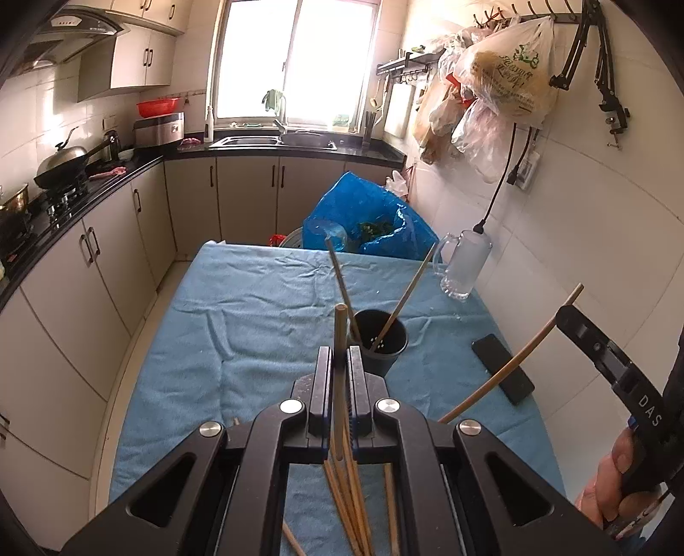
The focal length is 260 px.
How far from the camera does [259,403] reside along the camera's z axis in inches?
12.98

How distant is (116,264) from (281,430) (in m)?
1.306

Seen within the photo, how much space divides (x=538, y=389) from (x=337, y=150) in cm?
149.1

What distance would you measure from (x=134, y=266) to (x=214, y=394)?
3.857 ft

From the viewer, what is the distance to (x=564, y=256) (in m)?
0.440

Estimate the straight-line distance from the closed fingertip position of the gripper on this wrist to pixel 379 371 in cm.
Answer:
23.4

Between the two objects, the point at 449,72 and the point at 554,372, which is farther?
the point at 449,72

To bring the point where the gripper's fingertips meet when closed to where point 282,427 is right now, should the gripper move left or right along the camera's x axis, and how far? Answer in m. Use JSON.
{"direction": "left", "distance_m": 0.017}

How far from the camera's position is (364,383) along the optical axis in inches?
3.64

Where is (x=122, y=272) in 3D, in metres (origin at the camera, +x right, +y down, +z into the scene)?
(-1.040, -0.068, 0.939)

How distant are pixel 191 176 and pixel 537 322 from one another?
5.669 ft

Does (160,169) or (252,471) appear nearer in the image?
(252,471)

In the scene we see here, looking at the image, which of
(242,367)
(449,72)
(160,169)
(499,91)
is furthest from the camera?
(160,169)

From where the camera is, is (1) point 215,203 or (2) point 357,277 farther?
(1) point 215,203

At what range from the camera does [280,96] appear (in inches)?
53.22

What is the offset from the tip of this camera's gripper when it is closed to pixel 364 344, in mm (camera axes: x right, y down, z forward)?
(36, 51, 247)

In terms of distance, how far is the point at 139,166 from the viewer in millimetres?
968

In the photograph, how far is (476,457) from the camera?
0.172 ft

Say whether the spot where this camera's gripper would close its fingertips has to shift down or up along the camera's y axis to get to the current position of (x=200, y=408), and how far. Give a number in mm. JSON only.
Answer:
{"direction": "down", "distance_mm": 135}

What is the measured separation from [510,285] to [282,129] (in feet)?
5.138

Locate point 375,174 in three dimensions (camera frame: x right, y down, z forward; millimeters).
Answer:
(208, -650, 1418)

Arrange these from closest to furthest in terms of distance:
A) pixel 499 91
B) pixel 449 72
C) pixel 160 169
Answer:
pixel 499 91
pixel 449 72
pixel 160 169

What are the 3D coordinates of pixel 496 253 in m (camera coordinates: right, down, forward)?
(0.472, -0.099, 0.687)

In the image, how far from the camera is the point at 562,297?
17.57 inches

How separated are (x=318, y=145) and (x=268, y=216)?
52.9 cm

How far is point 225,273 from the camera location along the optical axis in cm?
52.7

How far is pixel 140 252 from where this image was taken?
1093 mm
